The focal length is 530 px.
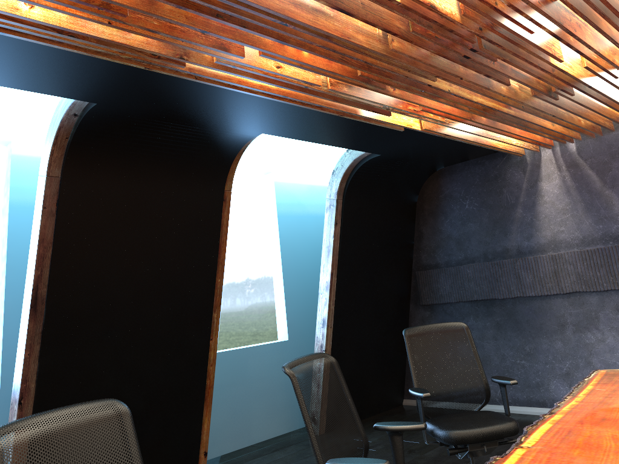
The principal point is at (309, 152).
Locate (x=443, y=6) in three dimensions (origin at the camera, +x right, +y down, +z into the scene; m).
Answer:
(0.73, -0.79, 2.86)

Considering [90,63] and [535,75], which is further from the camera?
[535,75]

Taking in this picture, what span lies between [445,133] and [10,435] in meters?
4.20

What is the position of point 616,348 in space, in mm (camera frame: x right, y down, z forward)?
(3210, 2046, 5537)

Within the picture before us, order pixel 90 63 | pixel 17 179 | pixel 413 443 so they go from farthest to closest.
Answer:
pixel 413 443, pixel 17 179, pixel 90 63

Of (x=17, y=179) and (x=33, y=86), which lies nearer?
(x=33, y=86)

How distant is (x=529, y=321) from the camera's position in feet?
20.3

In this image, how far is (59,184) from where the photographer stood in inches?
164

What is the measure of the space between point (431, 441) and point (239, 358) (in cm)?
302

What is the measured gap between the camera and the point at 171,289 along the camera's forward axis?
4806 millimetres

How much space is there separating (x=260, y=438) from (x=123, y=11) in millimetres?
5394

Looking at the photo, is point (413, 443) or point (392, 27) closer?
point (392, 27)

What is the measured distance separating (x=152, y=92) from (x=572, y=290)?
196 inches

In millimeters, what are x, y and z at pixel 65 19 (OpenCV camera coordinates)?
(-1193, -650, 2594)

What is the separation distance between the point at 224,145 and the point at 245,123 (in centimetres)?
49

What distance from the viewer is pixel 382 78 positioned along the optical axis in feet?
11.8

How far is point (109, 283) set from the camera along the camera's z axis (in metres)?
4.40

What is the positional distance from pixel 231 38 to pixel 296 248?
487cm

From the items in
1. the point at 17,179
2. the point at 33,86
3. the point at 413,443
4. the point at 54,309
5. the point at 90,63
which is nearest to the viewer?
the point at 90,63

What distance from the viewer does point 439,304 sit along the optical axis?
7.06 meters

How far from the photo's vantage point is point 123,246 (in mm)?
4489

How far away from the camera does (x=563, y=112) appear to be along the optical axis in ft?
16.7

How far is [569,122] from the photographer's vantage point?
517 centimetres
